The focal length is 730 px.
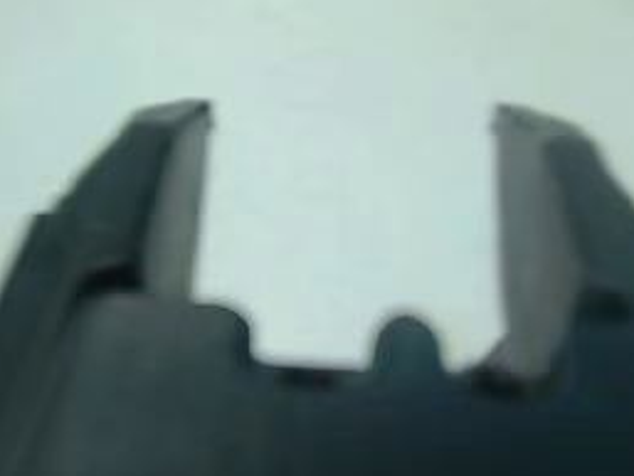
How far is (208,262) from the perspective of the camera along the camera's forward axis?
10.37 inches

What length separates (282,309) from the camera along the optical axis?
245 mm

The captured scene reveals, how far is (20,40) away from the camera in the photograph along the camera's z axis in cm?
38.7

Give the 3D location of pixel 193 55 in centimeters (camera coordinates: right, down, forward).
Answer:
(-6.3, -9.3, 36.7)

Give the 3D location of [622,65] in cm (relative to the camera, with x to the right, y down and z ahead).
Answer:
(14.8, -8.3, 34.0)

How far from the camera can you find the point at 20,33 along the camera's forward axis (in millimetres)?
392

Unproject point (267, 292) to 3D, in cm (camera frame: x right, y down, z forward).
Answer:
(-1.7, 1.8, 25.1)

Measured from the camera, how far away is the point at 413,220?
0.271 meters

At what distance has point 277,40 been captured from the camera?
37.4cm

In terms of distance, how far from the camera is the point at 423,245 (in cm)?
26.2

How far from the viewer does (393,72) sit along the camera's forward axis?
1.134 feet

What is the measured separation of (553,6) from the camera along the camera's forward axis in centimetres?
38.6
